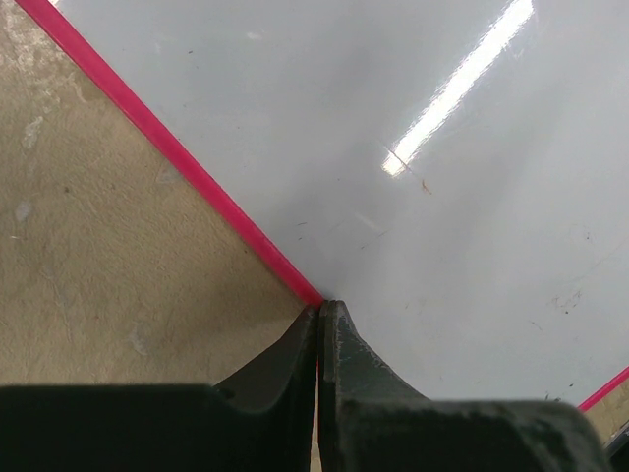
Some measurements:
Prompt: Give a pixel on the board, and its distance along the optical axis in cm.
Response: (476,177), 15cm

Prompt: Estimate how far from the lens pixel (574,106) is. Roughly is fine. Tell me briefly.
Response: 14cm, roughly.

